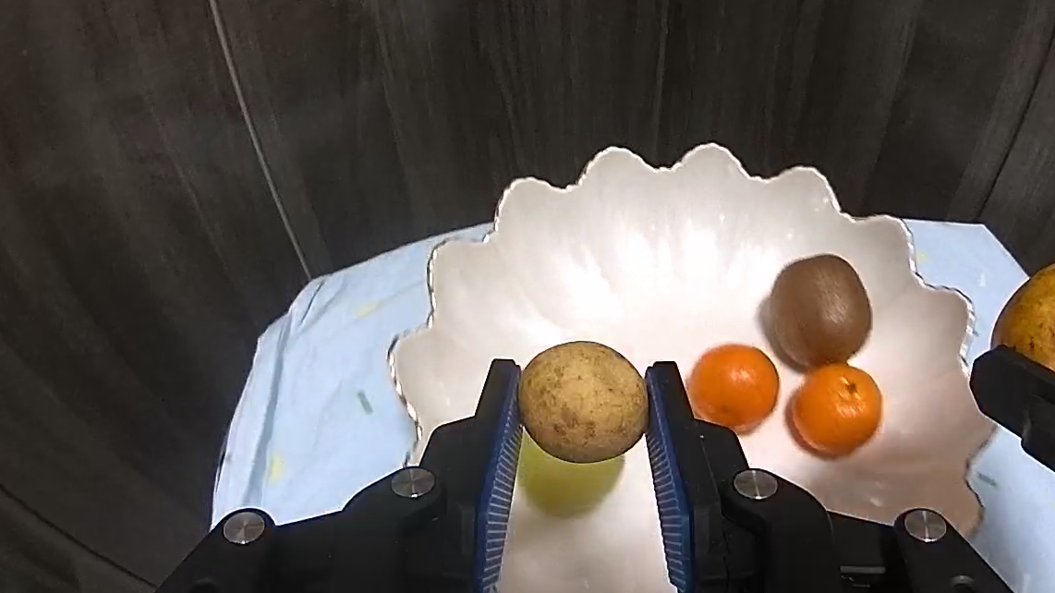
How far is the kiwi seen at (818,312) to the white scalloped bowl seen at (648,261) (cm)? 10.9 centimeters
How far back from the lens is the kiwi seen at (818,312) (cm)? 27.3 centimeters
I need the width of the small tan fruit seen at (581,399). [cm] 2.5 centimeters
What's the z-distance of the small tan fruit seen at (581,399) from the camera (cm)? 10.4 centimeters
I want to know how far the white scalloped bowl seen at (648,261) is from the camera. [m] 0.340 meters
